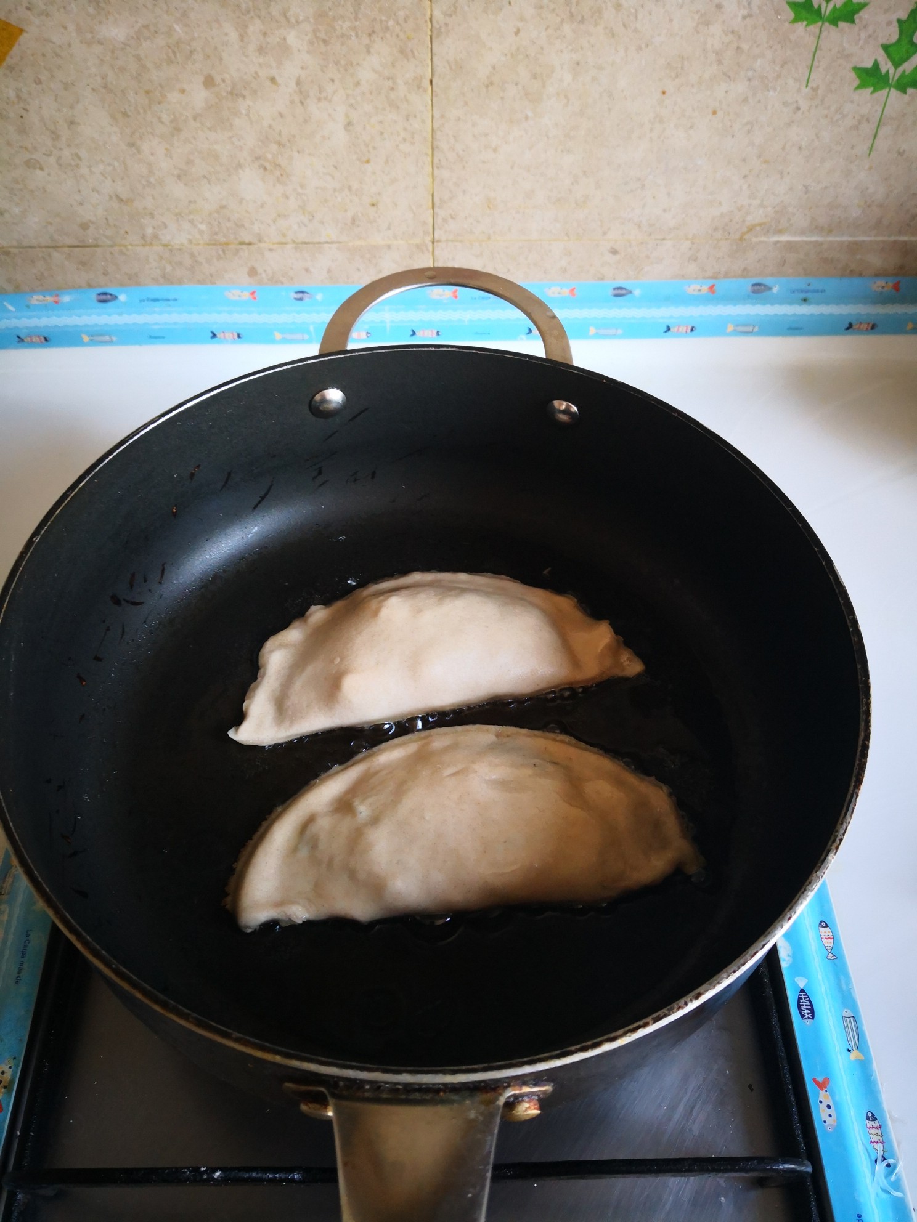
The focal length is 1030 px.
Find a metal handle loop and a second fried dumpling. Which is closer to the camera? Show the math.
Metal handle loop: pixel (448, 278), depth ≈ 42.0 cm
Second fried dumpling: pixel (460, 833), depth ≈ 37.6 cm
Depths: 37.6 < 42.0
Closer to the camera: second fried dumpling
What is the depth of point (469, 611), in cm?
43.0
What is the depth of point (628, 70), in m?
0.449
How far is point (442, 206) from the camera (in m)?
0.490
